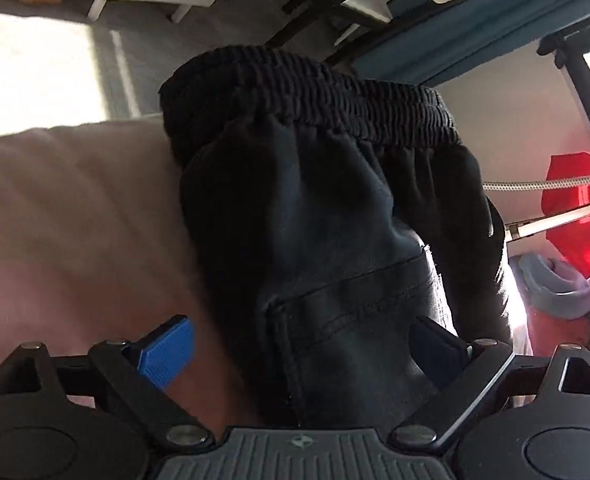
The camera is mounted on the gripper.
<question>So how far away from us is the spot at pixel x=371, y=5 in this picture?</question>
<answer>1.14 m</answer>
<question>I'd like the distance from the camera to the spot at pixel x=589, y=116.</question>
<answer>1.22 m</answer>
<question>Guess how far the spot at pixel x=260, y=475 is from the lens.</question>
<answer>0.05 m</answer>
<question>Along the viewing direction, how far away is the spot at pixel x=474, y=93?</question>
<answer>1.48 m</answer>
<question>Range to the spot at pixel x=253, y=459?</question>
<answer>0.06 m</answer>
<question>what is distance of the spot at pixel x=212, y=8 to the camera</question>
<answer>1.22 m</answer>
